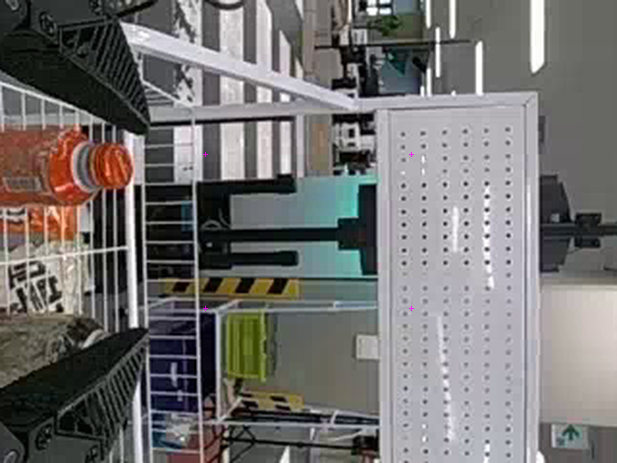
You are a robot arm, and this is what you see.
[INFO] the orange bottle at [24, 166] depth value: 33 cm
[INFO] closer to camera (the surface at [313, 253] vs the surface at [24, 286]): the surface at [24, 286]
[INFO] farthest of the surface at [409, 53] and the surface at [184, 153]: the surface at [409, 53]
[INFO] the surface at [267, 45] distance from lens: 442 cm
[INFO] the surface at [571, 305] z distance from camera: 199 cm
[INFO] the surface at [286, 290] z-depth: 221 cm
